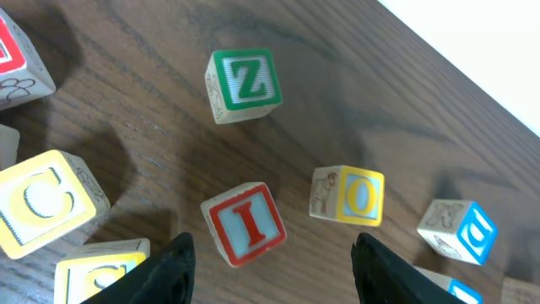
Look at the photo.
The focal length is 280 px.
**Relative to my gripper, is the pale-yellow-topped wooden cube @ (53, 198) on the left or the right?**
Left.

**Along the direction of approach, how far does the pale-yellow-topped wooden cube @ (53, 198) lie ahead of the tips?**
~1.1cm.

